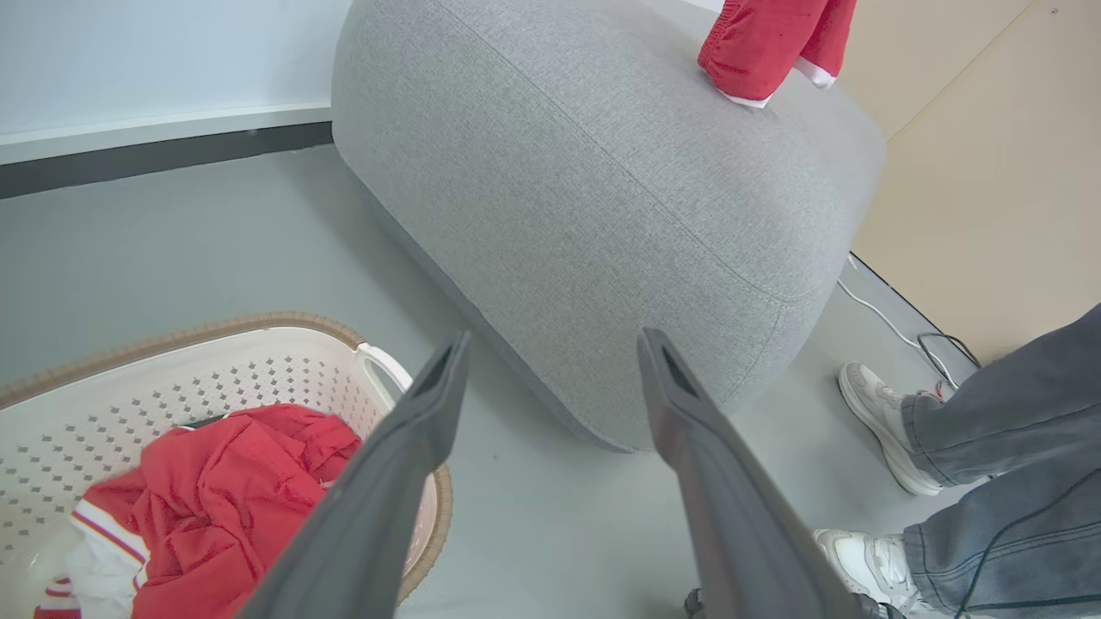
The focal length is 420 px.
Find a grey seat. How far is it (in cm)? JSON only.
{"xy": [603, 214], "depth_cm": 32.5}
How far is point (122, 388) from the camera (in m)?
0.265
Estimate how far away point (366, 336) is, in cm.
49.1
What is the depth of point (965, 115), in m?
1.119
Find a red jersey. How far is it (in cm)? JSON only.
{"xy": [761, 43], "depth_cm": 36.3}
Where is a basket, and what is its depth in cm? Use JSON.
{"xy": [172, 378], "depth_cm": 28.8}
